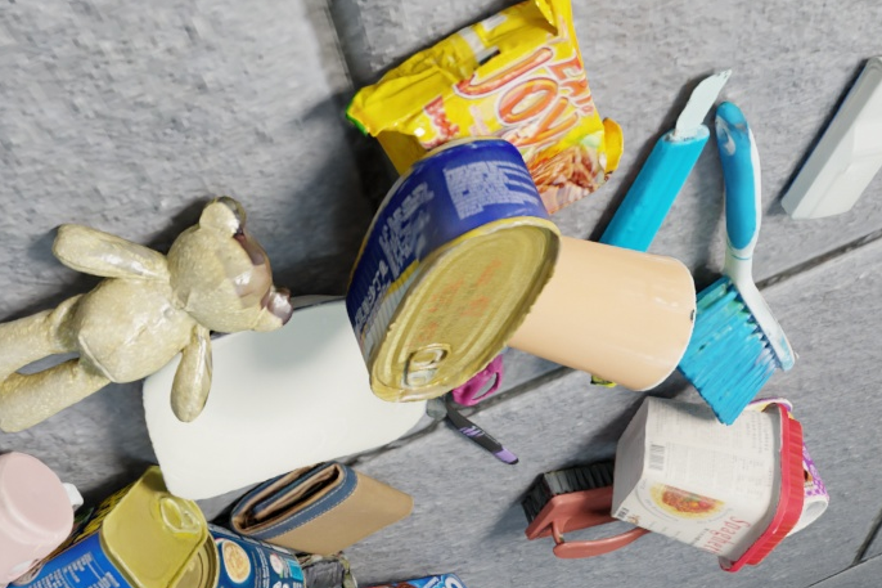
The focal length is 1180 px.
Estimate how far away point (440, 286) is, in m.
0.520
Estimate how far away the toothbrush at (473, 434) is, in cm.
83.3
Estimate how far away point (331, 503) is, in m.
0.807
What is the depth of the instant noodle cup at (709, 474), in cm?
92.3
